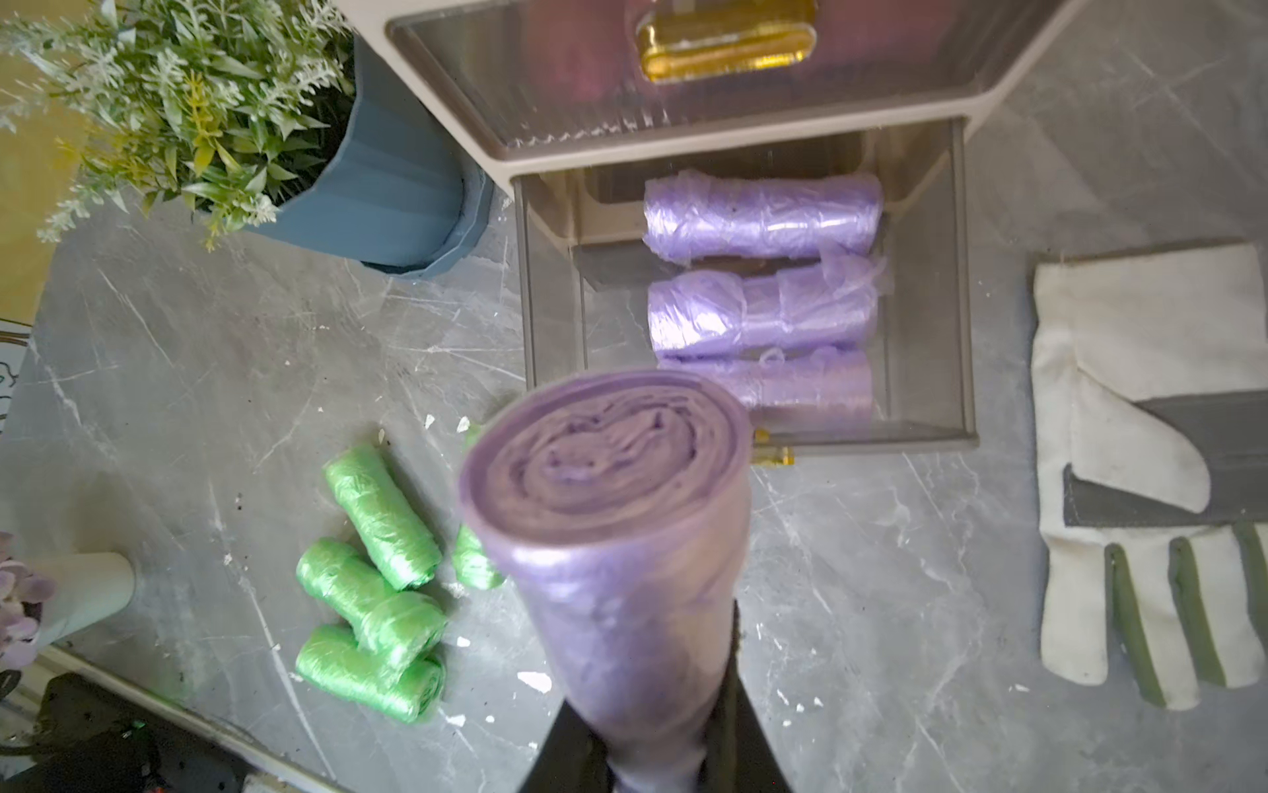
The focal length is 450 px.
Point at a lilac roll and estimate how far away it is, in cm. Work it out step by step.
Location: (763, 219)
Endpoints: (646, 216), (880, 219)
Apparent size = √((880 − 646)² + (219 − 216)²) = 234 px
Real size ≈ 10.8 cm
Distance = focal length × real size ÷ apparent size = 450 × 10.8 ÷ 234 = 20.8 cm
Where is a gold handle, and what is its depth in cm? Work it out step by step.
Location: (755, 34)
Endpoints: (638, 48), (814, 29)
Apparent size = √((814 − 638)² + (48 − 29)²) = 177 px
Real size ≈ 4.9 cm
Distance = focal length × real size ÷ apparent size = 450 × 4.9 ÷ 177 = 12.5 cm
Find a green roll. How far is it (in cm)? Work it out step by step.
Location: (398, 540)
Endpoints: (343, 454), (424, 583)
Apparent size = √((424 − 343)² + (583 − 454)²) = 152 px
Real size ≈ 10.9 cm
Distance = focal length × real size ÷ apparent size = 450 × 10.9 ÷ 152 = 32.3 cm
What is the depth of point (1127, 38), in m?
0.309
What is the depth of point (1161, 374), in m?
0.287
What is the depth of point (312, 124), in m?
0.224
